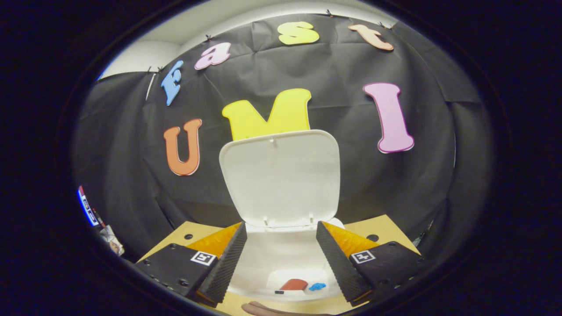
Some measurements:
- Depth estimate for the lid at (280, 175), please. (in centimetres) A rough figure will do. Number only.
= 22
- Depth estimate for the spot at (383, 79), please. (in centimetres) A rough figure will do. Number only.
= 34
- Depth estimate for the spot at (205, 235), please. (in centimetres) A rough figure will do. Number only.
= 57
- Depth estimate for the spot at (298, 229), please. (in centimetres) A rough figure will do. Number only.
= 24
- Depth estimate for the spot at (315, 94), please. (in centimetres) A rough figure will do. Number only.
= 44
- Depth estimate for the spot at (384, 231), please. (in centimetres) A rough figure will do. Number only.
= 42
